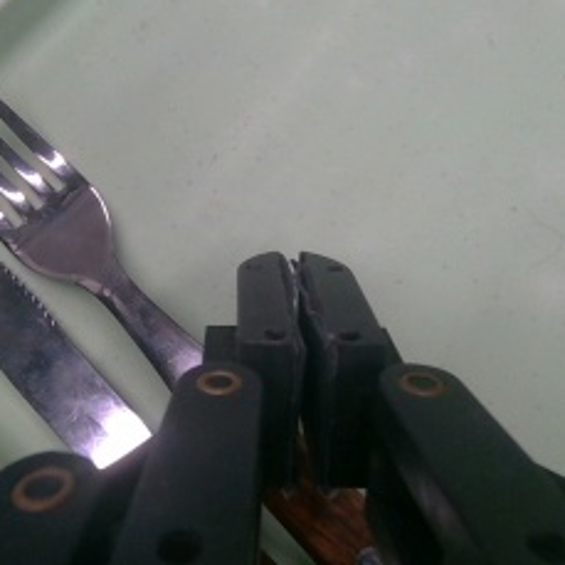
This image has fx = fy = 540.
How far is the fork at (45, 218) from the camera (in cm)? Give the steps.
Physical size ≈ 2.5 cm
Edge pixels: (12, 252), (86, 179)
Apparent size = √((86 - 12)² + (252 - 179)²) = 104 px
Depth = focal length × physical size / apparent size = 540 × 2.5 / 104 = 13.0 cm
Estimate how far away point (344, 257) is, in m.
0.12
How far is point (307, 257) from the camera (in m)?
0.11
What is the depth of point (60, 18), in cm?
14.3
